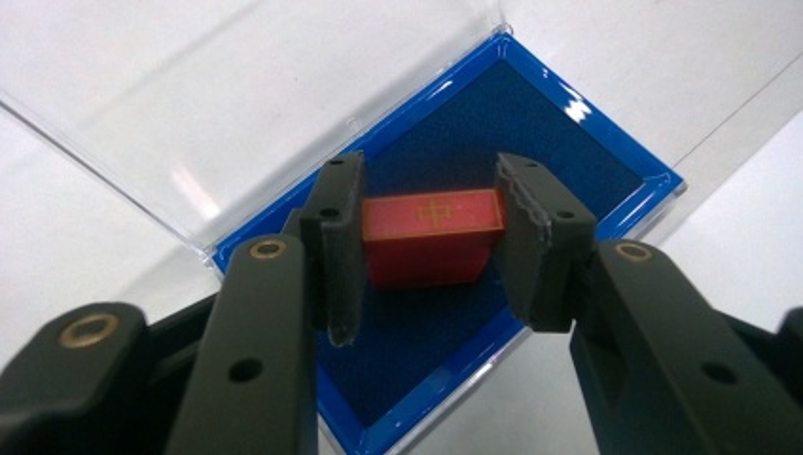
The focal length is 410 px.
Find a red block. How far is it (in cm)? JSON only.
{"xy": [430, 236], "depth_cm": 8.8}
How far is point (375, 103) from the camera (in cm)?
16.7
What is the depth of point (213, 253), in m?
0.131
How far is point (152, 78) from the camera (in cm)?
17.9
